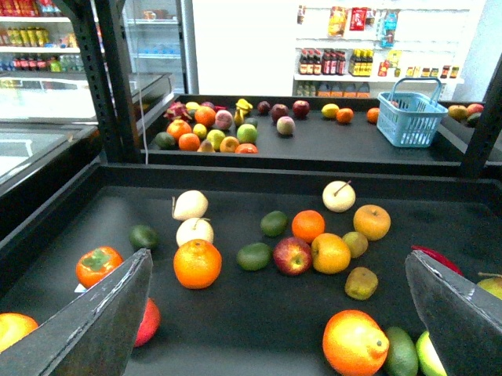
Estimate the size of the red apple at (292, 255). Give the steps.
True size: about 8.3 cm
Edge pixels: (292, 236), (292, 275)
Size in pixels = 275 - 236 = 39 px
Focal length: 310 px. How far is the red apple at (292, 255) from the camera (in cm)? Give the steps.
Depth = focal length * true size / size in pixels = 310 * 8.3 / 39 = 66.0 cm
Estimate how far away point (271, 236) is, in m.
0.80
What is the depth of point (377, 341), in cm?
47.0
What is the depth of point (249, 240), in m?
0.79
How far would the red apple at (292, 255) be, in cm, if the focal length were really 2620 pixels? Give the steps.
Depth = focal length * true size / size in pixels = 2620 * 8.3 / 39 = 557.6 cm
